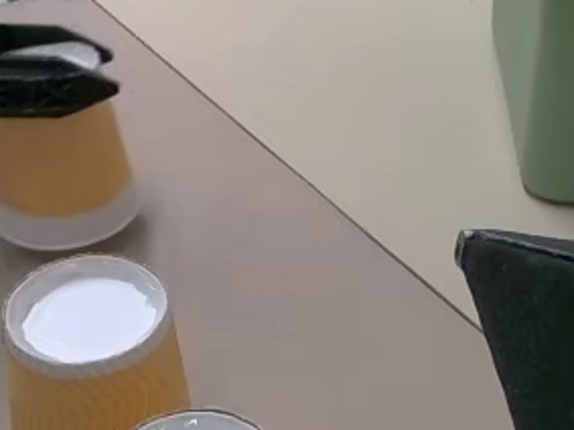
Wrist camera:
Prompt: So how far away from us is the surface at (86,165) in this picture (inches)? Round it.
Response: 15 inches

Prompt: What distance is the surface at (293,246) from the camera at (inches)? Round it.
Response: 16 inches

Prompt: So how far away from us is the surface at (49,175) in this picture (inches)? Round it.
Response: 15 inches

